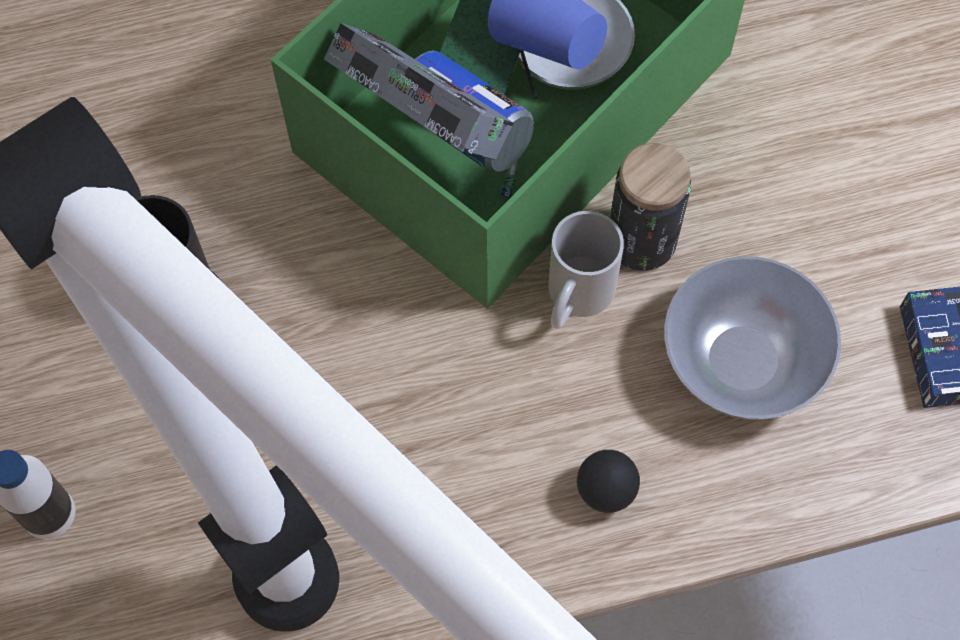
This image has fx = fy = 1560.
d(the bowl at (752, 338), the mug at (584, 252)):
18 cm
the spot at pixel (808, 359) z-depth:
145 cm
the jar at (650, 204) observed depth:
139 cm
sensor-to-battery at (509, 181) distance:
154 cm
